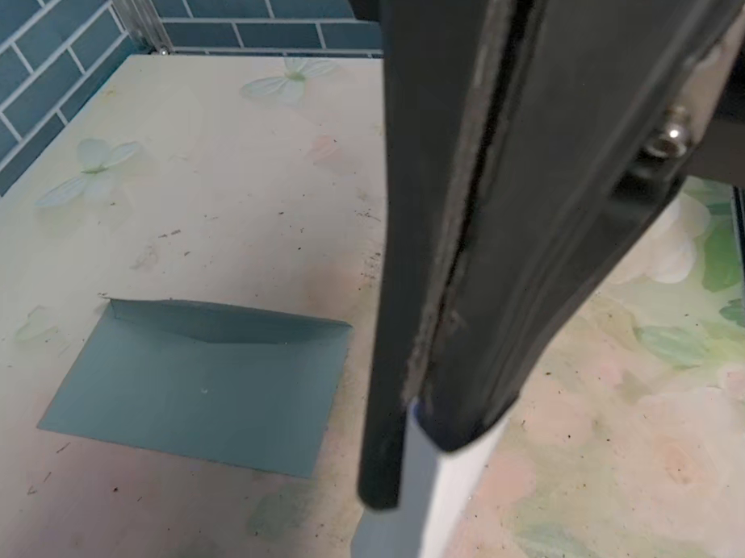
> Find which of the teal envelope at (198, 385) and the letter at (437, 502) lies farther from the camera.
teal envelope
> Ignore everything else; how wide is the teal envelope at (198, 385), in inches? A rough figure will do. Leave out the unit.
5
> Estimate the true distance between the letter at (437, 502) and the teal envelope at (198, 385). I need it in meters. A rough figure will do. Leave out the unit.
0.38
